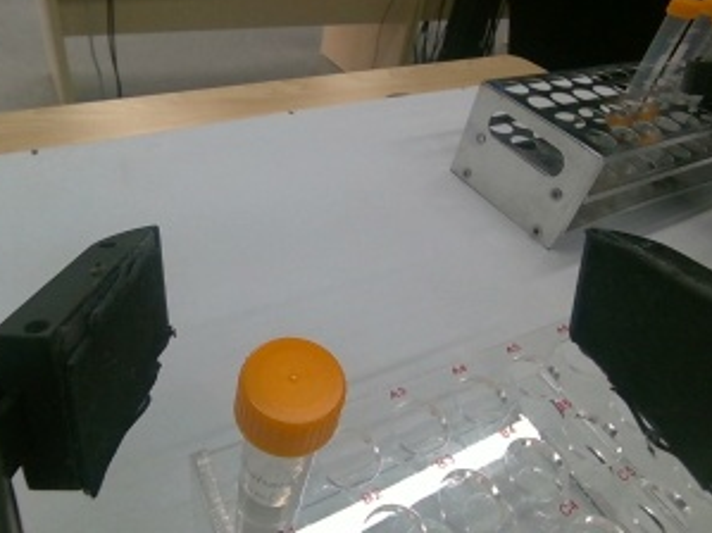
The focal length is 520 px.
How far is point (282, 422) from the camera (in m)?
0.09
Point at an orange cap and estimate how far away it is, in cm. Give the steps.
Pixel: (289, 389)
Edge pixels: (289, 339), (289, 455)
Apparent size = 455 - 339 = 116 px
Physical size: about 2.2 cm
Depth = focal length * physical size / apparent size = 520 * 2.2 / 116 = 9.9 cm
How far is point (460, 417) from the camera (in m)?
0.16
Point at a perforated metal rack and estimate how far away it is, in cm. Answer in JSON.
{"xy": [563, 167], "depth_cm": 33.0}
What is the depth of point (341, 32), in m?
2.25
